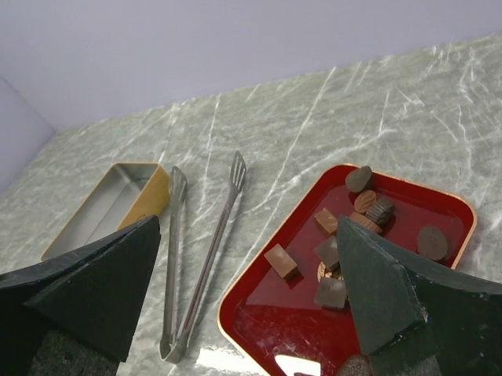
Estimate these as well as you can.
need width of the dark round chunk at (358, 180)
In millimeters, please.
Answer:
31 mm.
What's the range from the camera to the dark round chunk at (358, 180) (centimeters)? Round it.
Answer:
35 cm.
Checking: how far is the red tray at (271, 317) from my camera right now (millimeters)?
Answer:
308 mm.
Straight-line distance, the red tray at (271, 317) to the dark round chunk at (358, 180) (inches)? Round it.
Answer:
7 in.
